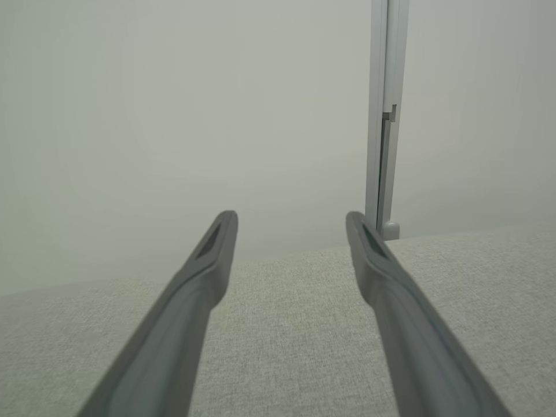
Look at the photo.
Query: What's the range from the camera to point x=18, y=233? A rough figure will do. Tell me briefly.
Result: 617 millimetres, roughly.
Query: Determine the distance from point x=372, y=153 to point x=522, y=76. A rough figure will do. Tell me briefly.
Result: About 353 millimetres, straight-line.
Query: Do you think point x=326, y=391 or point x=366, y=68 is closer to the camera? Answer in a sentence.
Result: Point x=326, y=391 is nearer the lens.
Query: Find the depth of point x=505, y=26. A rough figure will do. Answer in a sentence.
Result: I'd estimate 498 millimetres.
